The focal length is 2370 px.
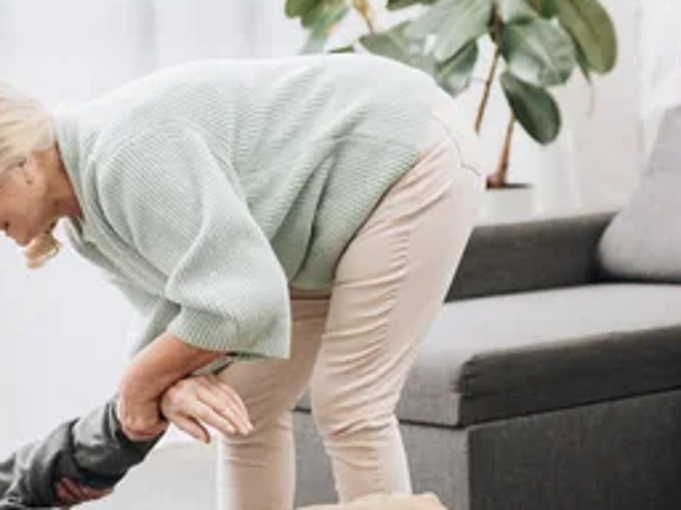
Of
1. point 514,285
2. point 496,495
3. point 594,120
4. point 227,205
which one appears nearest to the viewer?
point 227,205

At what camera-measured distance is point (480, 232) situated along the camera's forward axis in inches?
199

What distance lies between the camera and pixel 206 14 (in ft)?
19.5

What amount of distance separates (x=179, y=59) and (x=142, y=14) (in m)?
0.18

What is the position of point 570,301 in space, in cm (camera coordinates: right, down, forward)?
(47, 10, 491)

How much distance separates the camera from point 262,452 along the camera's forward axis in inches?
136

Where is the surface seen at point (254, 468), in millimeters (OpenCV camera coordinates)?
(-126, 314, 3468)

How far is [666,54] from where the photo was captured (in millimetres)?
6553

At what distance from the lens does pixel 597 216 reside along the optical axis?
17.5 ft

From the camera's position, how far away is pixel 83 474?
3.24 metres

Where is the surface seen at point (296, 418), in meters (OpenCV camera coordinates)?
(-0.08, 0.32, 4.60)

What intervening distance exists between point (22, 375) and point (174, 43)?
0.92 meters

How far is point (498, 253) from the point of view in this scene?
509 cm

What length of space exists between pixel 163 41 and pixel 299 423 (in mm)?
1553

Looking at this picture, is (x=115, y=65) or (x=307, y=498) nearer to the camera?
(x=307, y=498)

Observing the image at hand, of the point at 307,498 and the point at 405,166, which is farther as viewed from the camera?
the point at 307,498

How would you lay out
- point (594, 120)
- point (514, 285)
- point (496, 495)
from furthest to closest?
point (594, 120), point (514, 285), point (496, 495)

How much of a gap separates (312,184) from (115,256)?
0.95 feet

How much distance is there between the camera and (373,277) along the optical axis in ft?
10.8

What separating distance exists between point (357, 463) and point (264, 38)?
2.89 meters

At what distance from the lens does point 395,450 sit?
3.38 m

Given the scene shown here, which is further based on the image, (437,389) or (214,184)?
(437,389)

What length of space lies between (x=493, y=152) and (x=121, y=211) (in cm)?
353
